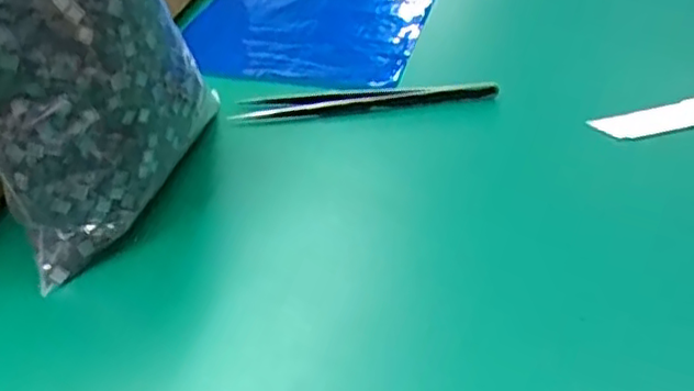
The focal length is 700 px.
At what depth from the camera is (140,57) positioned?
274mm

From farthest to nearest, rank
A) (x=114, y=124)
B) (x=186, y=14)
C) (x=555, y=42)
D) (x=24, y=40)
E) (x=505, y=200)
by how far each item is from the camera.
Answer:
(x=555, y=42), (x=186, y=14), (x=505, y=200), (x=114, y=124), (x=24, y=40)

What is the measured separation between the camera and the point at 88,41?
0.252 metres

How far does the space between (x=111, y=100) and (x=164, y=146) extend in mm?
38

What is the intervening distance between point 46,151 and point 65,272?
54 mm

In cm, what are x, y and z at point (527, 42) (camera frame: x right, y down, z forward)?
(20.4, -17.3, 79.7)

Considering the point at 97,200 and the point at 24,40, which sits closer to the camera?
the point at 24,40

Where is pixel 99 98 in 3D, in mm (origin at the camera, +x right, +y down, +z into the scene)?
(-92, -36, 263)

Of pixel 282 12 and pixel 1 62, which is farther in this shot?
pixel 282 12

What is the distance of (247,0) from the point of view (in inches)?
18.56

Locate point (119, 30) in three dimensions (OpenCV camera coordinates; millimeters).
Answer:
(-85, -61, 262)

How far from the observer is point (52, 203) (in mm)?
278

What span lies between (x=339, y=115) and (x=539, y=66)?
1.580ft

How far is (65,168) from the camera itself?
0.271 metres

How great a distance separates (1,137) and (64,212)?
37 millimetres

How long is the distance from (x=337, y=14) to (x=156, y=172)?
7.24 inches

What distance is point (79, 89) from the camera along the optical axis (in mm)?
257

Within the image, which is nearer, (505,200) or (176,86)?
(176,86)

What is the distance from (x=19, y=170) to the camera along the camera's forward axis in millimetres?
269

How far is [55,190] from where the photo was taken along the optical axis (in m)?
0.275

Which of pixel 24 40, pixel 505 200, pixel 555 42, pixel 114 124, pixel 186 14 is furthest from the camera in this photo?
pixel 555 42

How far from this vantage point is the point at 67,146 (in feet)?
0.874
